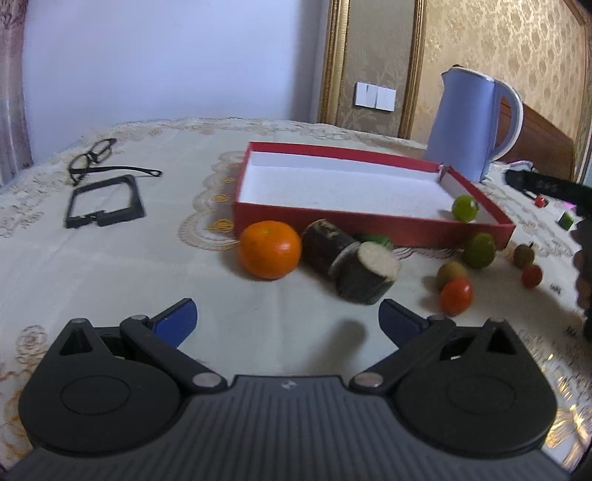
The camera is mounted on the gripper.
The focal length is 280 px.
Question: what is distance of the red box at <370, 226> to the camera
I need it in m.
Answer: 0.218

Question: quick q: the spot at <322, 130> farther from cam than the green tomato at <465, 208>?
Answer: yes

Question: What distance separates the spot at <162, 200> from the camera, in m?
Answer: 0.267

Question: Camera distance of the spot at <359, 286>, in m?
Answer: 0.171

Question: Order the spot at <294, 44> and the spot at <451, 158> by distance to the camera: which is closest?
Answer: spot at <451, 158>

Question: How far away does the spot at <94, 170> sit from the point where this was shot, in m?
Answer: 0.311

